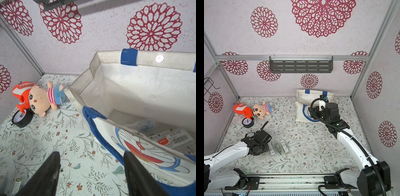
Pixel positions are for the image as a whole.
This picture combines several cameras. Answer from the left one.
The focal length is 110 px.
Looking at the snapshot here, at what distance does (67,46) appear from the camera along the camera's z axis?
56.6 centimetres

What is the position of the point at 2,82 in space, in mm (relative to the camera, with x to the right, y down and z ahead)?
(-580, -87, 630)

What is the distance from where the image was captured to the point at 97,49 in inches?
20.53

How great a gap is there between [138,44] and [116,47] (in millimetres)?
89

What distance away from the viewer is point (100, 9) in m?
0.39

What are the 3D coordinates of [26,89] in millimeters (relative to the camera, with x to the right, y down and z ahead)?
(-388, -45, 573)

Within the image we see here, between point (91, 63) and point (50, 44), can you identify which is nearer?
point (91, 63)

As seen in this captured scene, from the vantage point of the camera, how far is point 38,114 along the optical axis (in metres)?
0.51

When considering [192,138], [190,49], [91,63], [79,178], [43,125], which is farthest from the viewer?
[43,125]

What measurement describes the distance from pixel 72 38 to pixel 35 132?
44.9 cm

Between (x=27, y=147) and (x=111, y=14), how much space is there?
1.938ft

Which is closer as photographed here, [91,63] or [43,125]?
[91,63]

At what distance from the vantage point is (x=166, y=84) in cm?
24.4

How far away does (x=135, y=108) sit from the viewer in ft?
1.15

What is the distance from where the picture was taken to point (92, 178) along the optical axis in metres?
0.33

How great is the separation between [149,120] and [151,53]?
201 millimetres

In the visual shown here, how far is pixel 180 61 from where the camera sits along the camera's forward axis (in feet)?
0.72

